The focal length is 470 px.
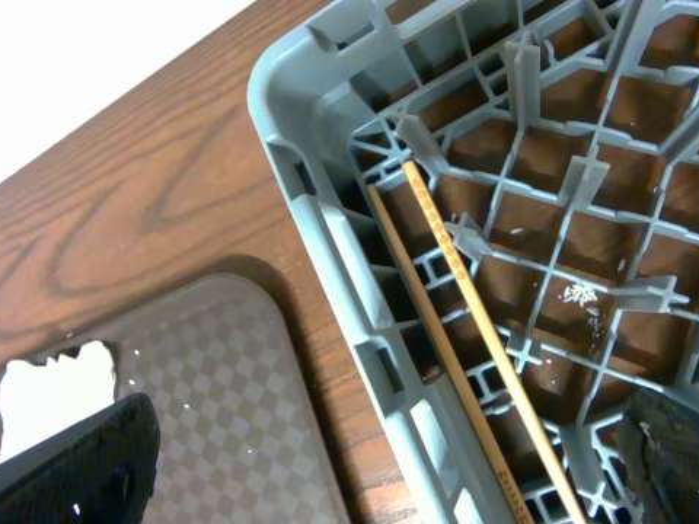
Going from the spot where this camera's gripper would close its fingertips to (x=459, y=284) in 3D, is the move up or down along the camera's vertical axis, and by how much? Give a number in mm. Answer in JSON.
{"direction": "up", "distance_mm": 22}

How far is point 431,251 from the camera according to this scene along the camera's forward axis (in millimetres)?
258

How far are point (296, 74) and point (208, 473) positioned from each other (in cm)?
25.6

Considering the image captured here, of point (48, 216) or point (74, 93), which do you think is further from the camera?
point (48, 216)

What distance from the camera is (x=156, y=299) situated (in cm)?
33.8

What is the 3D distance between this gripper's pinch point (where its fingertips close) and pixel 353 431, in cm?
20.3

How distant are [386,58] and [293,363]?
185 mm

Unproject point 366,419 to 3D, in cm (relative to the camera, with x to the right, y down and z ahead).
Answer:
(1.1, 9.5, 28.4)

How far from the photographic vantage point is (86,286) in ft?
1.226

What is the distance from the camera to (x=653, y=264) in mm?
230

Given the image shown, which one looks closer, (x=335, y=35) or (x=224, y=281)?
(x=335, y=35)

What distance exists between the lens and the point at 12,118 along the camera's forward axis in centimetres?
35.6

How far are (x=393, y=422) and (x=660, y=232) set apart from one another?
0.523ft

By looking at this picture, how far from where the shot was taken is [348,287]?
7.56 inches

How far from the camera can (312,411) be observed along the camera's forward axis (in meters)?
0.294

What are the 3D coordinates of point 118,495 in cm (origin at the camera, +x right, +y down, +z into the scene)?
(-4.0, 4.1, 8.5)

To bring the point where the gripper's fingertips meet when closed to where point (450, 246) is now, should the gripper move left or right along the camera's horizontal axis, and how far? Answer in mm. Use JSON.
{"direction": "right", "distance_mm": 49}

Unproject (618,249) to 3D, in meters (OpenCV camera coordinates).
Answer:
(0.141, -0.006, 0.238)

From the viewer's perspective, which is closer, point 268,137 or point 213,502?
point 268,137

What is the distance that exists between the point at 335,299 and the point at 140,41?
0.260 meters

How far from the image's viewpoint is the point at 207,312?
328 millimetres

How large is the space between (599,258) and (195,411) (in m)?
0.270

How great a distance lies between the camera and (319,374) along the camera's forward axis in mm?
297

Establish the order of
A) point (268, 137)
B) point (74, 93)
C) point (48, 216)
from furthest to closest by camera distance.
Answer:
1. point (48, 216)
2. point (74, 93)
3. point (268, 137)

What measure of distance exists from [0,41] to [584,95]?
34.7cm

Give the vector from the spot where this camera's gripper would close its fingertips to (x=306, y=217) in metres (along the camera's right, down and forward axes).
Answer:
(-0.024, -0.053, 0.103)

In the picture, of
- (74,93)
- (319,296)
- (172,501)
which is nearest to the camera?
(319,296)
